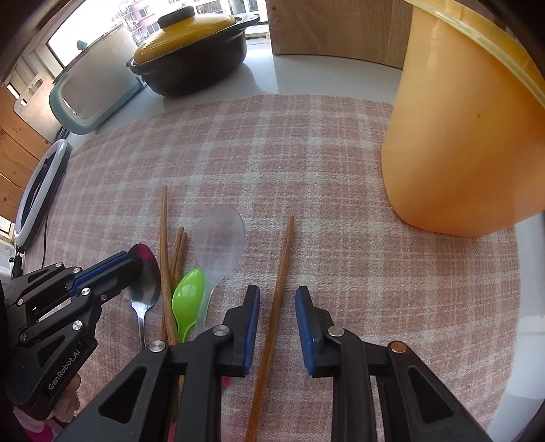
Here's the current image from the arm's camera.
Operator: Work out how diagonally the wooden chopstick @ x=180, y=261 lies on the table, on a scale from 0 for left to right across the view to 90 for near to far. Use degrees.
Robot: about 85 deg
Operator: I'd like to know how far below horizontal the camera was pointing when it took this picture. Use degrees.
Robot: about 68 deg
